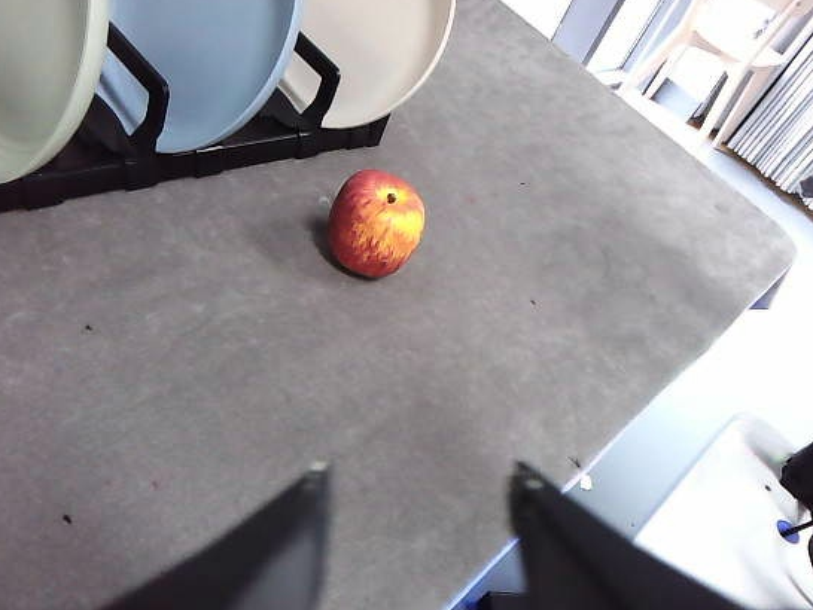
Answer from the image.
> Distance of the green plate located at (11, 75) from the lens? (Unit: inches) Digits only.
16.4
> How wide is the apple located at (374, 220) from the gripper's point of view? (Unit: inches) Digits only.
2.7
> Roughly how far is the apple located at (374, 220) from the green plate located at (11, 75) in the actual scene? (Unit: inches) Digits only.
9.5
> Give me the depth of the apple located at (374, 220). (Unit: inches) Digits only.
18.8
